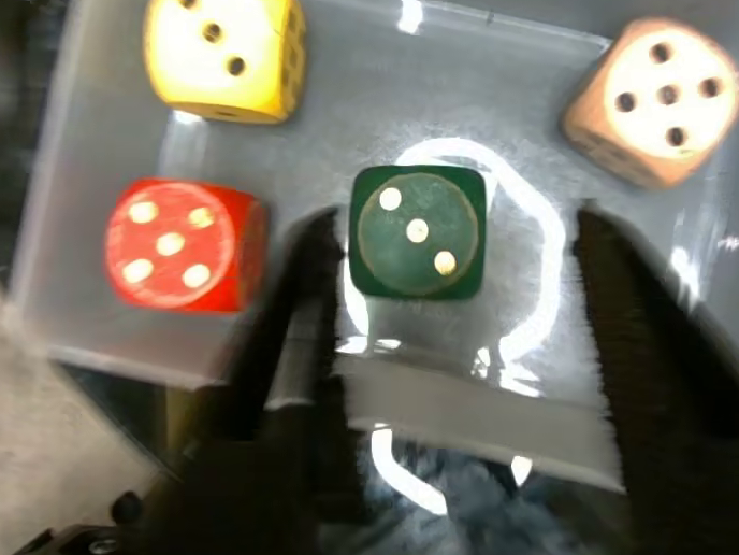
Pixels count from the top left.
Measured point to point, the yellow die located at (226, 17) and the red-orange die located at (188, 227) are 0.083 metres apart.
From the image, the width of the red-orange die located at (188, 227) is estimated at 0.064 metres.
